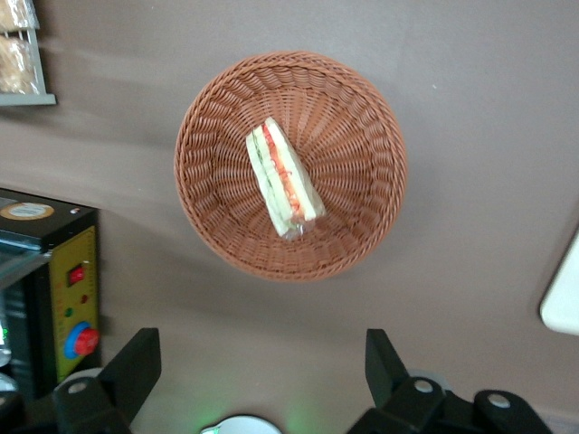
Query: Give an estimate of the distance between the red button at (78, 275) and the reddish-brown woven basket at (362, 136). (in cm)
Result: 45.6cm.
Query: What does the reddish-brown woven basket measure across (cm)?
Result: 28.9cm.
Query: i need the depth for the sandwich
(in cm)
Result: 40.4cm.
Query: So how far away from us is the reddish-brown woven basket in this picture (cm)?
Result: 45.6cm.
